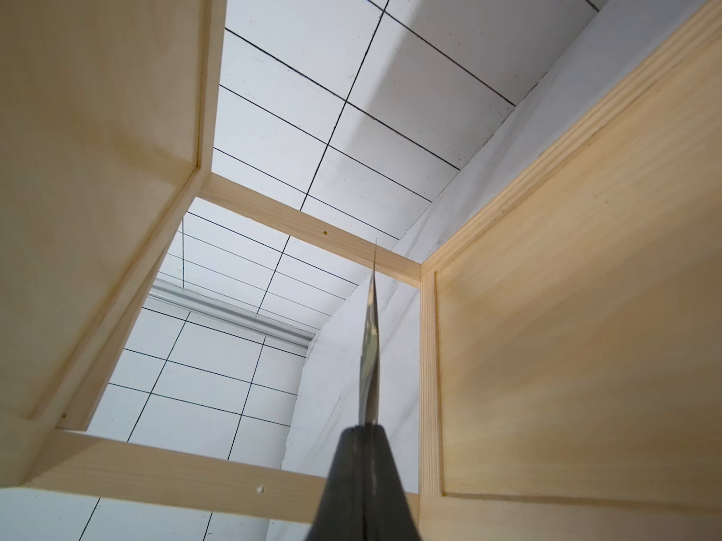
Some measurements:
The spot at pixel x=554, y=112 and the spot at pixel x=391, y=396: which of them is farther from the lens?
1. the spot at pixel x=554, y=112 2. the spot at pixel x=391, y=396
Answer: 2
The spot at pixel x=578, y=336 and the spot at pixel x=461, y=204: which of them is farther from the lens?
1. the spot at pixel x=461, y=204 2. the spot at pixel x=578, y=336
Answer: 1
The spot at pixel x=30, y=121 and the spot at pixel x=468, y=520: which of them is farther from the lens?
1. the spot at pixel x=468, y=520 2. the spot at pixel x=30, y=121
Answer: 1
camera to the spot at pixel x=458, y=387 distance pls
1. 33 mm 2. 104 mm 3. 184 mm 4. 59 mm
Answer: 3
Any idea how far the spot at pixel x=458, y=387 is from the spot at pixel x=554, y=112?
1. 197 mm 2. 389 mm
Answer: 1
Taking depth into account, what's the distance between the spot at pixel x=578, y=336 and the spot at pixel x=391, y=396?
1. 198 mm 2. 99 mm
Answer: 1
